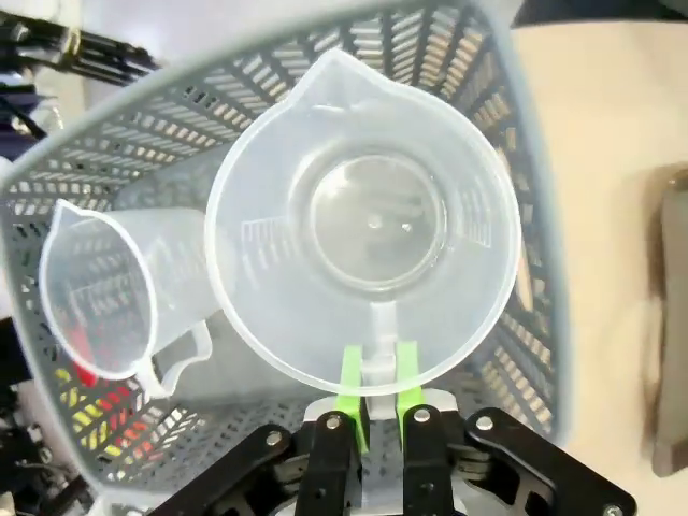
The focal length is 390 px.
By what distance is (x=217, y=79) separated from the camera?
0.165 meters

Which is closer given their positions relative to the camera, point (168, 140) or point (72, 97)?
point (168, 140)

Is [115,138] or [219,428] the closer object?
[115,138]

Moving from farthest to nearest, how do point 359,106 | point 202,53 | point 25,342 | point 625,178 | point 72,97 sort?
point 72,97, point 625,178, point 25,342, point 202,53, point 359,106

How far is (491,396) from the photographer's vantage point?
0.766 ft

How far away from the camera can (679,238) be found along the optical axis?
0.770 ft

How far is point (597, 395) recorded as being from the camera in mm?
271

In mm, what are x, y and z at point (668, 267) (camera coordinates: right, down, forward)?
(262, 2, 241)

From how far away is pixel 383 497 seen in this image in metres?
0.168

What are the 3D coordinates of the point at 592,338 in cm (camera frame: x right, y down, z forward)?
(19.7, 5.9, 26.5)

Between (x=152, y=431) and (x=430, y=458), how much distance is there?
0.857 ft

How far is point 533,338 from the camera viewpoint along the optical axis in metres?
0.182

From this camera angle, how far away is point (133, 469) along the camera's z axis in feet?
0.719

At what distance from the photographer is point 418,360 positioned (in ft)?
0.414

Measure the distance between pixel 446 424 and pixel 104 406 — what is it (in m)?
0.245

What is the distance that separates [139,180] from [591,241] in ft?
1.178

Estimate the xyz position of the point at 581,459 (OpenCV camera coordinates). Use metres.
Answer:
(0.217, 0.180, 0.283)

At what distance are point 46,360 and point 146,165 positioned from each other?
6.18 inches

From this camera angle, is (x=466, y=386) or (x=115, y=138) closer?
(x=115, y=138)

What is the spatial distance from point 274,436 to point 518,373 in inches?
6.61

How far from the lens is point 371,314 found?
0.588 feet

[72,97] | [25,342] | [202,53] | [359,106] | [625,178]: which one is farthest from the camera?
[72,97]

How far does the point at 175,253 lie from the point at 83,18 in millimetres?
1824
